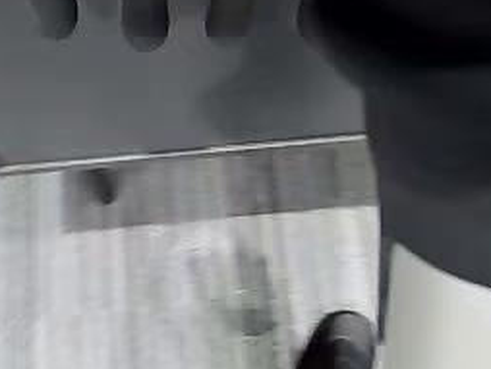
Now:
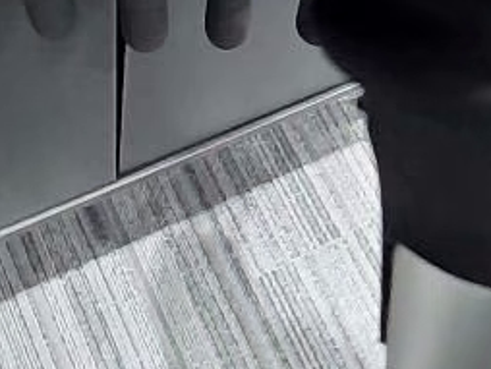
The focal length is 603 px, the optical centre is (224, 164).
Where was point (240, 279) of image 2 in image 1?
out of view
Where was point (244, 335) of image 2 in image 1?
out of view
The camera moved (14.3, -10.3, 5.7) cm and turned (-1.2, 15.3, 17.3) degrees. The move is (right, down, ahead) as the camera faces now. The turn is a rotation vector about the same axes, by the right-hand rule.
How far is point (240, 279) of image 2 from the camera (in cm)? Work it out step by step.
In image 1: out of view, so can't triangulate
Depth: about 64.9 cm
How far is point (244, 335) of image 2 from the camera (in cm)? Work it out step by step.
In image 1: out of view, so can't triangulate
Depth: about 63.1 cm
